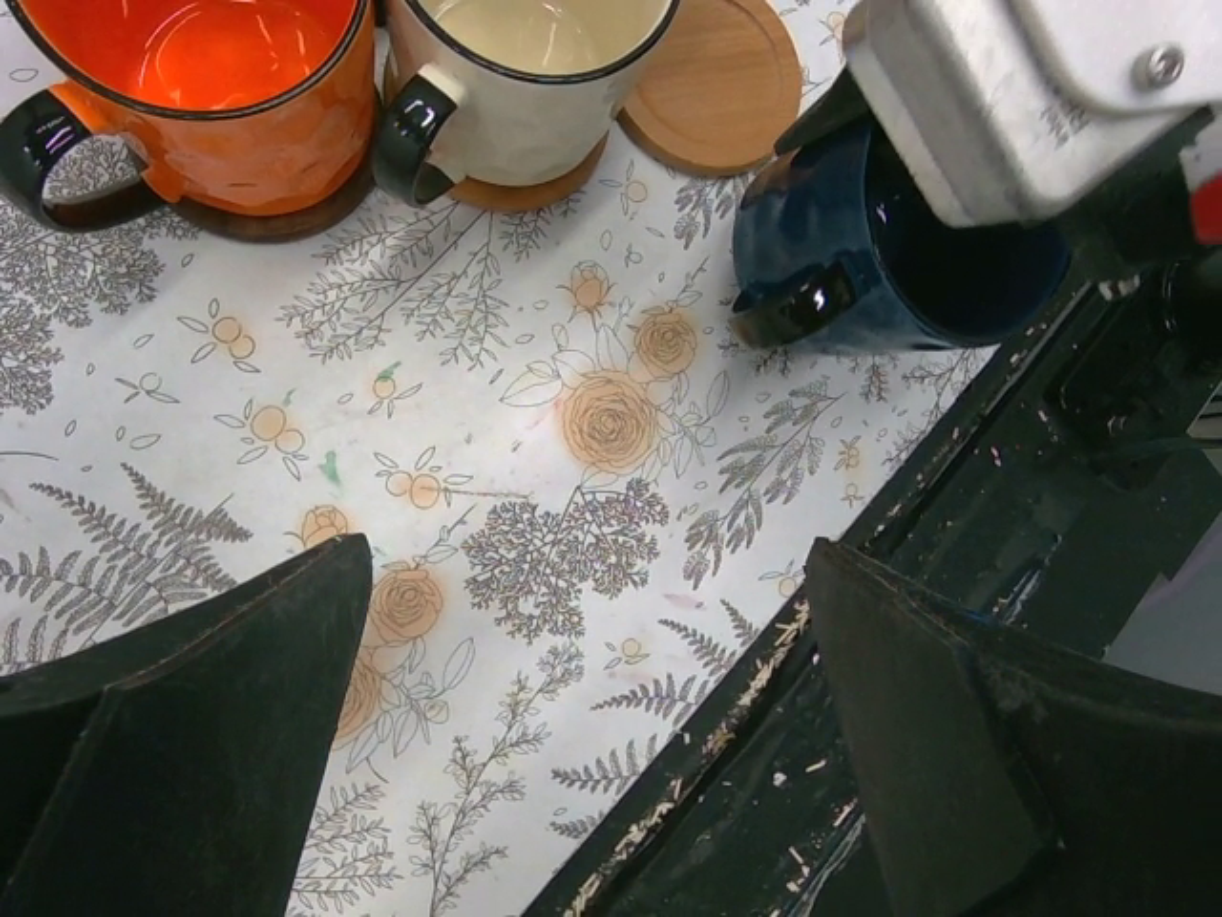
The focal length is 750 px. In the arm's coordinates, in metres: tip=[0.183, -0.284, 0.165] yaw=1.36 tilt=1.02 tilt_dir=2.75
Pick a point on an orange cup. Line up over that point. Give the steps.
Orange cup: pixel (159, 71)
Where the gripper would land: (490, 554)
Offset right in the picture ≈ -0.119 m
Offset up in the picture ≈ 0.162 m
Picture right, in the arm's axes = (cos(yaw), sin(yaw)) = (cos(1.36), sin(1.36)) = (0.209, 0.978)
Picture up, in the arm's axes = (-sin(yaw), cos(yaw)) = (-0.978, 0.209)
Move = offset right * picture right + offset up * picture up = -0.119 * (0.209, 0.978) + 0.162 * (-0.978, 0.209) = (-0.183, -0.083) m
Goal = tip + move = (0.183, -0.284) + (-0.183, -0.083) = (0.000, -0.367) m
Distance to move = sqrt((-0.183)^2 + (-0.083)^2) = 0.201 m
Lined up before moving (within 0.02 m)? 0.201 >= 0.02, so no
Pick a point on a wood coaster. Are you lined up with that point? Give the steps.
Wood coaster: pixel (715, 100)
Where the gripper would land: (490, 554)
Offset right in the picture ≈ 0.090 m
Offset up in the picture ≈ 0.192 m
Picture right, in the arm's axes = (cos(yaw), sin(yaw)) = (cos(1.36), sin(1.36)) = (0.209, 0.978)
Picture up, in the arm's axes = (-sin(yaw), cos(yaw)) = (-0.978, 0.209)
Move = offset right * picture right + offset up * picture up = 0.090 * (0.209, 0.978) + 0.192 * (-0.978, 0.209) = (-0.169, 0.128) m
Goal = tip + move = (0.183, -0.284) + (-0.169, 0.128) = (0.014, -0.156) m
Distance to move = sqrt((-0.169)^2 + 0.128^2) = 0.212 m
Lined up (within 0.02 m)? 0.212 >= 0.02, so no
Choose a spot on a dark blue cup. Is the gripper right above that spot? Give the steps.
Dark blue cup: pixel (846, 262)
Where the gripper would land: (490, 554)
Offset right in the picture ≈ 0.091 m
Offset up in the picture ≈ 0.087 m
Picture right, in the arm's axes = (cos(yaw), sin(yaw)) = (cos(1.36), sin(1.36)) = (0.209, 0.978)
Picture up, in the arm's axes = (-sin(yaw), cos(yaw)) = (-0.978, 0.209)
Move = offset right * picture right + offset up * picture up = 0.091 * (0.209, 0.978) + 0.087 * (-0.978, 0.209) = (-0.066, 0.107) m
Goal = tip + move = (0.183, -0.284) + (-0.066, 0.107) = (0.117, -0.177) m
Distance to move = sqrt((-0.066)^2 + 0.107^2) = 0.126 m
Lined up (within 0.02 m)? 0.126 >= 0.02, so no
